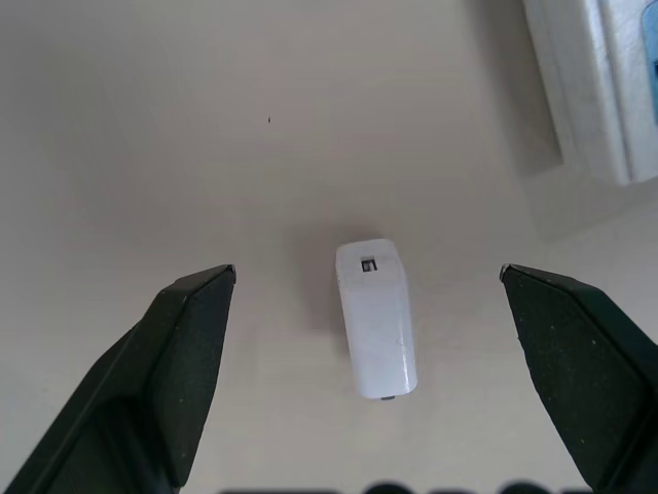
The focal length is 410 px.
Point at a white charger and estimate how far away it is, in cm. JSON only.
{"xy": [377, 318], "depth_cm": 13.6}
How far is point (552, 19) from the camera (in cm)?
11.4
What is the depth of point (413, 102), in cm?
14.5
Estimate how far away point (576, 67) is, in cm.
11.5
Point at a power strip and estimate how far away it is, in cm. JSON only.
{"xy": [591, 82], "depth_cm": 11.1}
